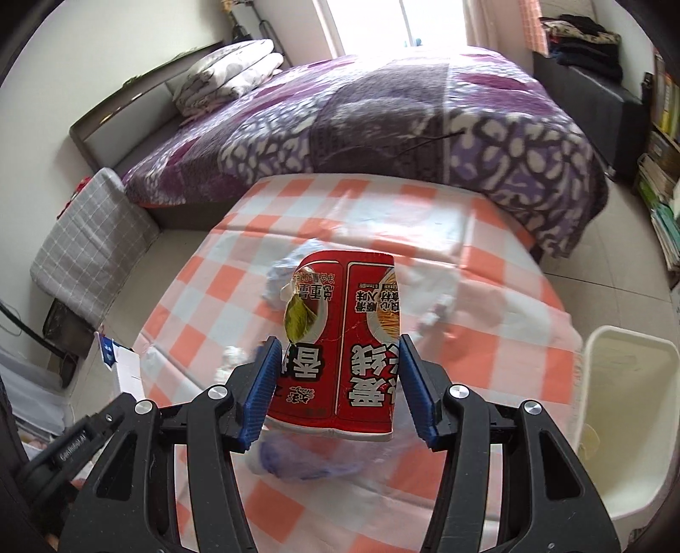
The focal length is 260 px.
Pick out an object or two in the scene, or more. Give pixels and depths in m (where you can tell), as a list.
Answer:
- checked bench (488, 348): 0.220 m
- cream bin (628, 408)

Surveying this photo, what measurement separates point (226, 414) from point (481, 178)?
0.45 metres

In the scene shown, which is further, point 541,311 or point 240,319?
point 240,319

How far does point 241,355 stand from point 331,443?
133 millimetres

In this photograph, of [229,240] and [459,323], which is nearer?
[459,323]

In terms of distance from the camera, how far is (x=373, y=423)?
9.2 centimetres

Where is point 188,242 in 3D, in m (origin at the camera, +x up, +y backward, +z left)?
(0.156, -1.015, 0.668)

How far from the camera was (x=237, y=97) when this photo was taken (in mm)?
1208

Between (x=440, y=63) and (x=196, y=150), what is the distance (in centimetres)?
85.7

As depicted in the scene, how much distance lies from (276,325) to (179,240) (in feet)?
3.38

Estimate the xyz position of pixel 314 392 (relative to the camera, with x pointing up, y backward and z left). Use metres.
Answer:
(-0.046, -0.097, 0.010)

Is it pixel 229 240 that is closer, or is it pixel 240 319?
pixel 240 319

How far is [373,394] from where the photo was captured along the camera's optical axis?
0.316 feet

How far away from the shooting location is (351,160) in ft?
1.48

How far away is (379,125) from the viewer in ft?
1.31

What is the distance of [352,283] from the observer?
0.11 metres

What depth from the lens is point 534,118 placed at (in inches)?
11.39

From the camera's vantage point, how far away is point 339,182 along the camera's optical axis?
1.455 feet
